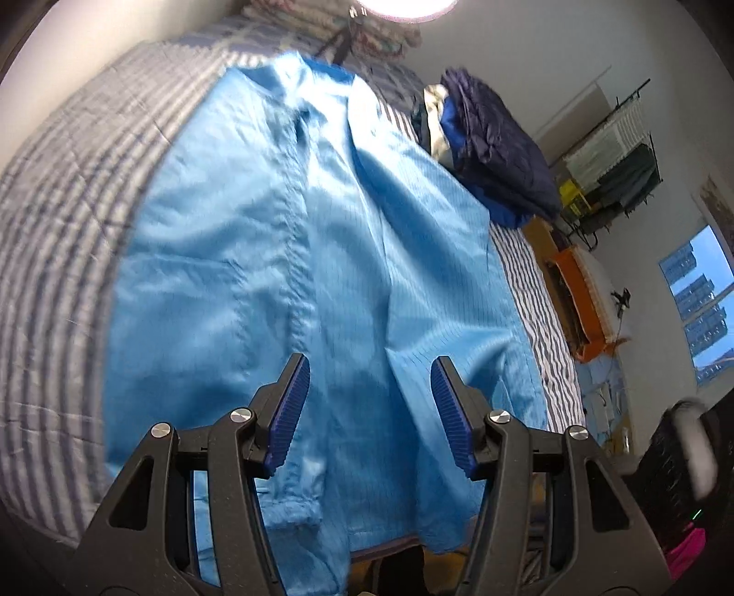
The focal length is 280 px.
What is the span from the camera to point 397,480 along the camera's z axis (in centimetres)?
17.6

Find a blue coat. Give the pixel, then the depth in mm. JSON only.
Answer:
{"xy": [285, 257], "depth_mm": 215}

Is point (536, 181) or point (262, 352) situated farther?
point (536, 181)

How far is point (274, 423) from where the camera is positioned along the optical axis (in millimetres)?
74

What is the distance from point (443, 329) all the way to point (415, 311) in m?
0.036

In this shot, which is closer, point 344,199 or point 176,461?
point 176,461

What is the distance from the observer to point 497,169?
39.4cm

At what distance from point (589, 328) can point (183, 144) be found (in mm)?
1907

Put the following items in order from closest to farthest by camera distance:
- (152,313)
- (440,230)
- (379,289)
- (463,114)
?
1. (152,313)
2. (379,289)
3. (440,230)
4. (463,114)

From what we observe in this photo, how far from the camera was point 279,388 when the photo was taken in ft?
0.301

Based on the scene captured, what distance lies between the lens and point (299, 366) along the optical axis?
0.358ft

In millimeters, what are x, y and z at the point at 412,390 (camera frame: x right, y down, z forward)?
(35, 81, 213)

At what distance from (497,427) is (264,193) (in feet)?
0.822

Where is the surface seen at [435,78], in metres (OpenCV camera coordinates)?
(0.407, -1.295, 1.342)

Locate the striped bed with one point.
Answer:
(60, 220)

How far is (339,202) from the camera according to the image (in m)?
0.280

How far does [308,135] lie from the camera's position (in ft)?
1.026

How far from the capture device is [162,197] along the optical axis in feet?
0.570

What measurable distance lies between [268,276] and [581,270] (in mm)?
1808
